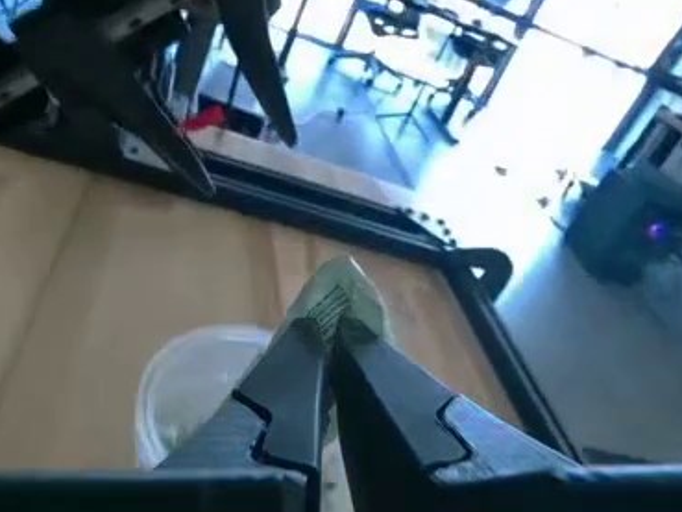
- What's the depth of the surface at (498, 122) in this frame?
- 15 ft
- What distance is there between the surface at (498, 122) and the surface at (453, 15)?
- 3 ft
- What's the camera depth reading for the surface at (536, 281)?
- 10 ft
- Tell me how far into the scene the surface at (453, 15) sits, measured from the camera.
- 14 ft
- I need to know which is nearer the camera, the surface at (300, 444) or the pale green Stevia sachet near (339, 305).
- the surface at (300, 444)
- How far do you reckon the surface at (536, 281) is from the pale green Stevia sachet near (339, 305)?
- 10 ft
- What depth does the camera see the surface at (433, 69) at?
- 14 ft
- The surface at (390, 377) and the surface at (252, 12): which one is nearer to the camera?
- the surface at (390, 377)
